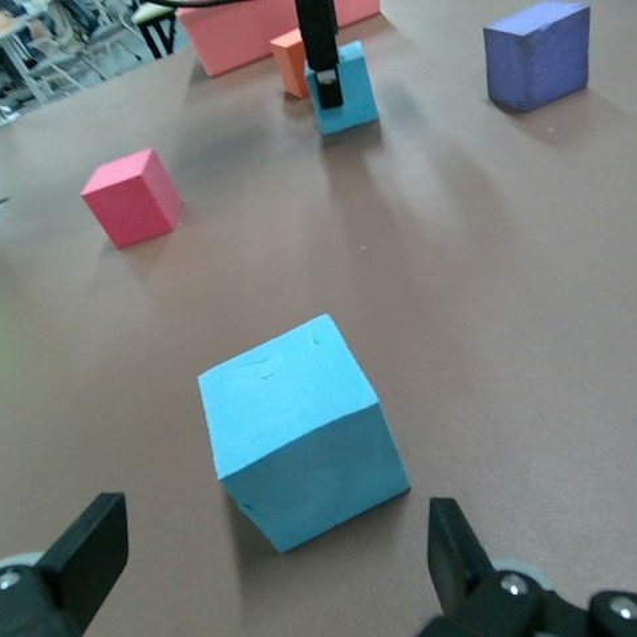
State the lateral offset of the pink block at pixel x=132, y=195 with respect to the gripper tips. Tell me briefly. Best guess: 14.9 centimeters left.
Relative to the gripper, where exactly is the sky-blue block at pixel x=305, y=454: left/right, above/below, ahead/behind? Tell me briefly. Approximately 0.7 centimeters right, 0.9 centimeters up and 2.2 centimeters forward.
If the end effector travels 10 centimeters straight along where it's pointed, does it stop short of the pink block at pixel x=132, y=195? Write 1 for yes and 0 for no. 1
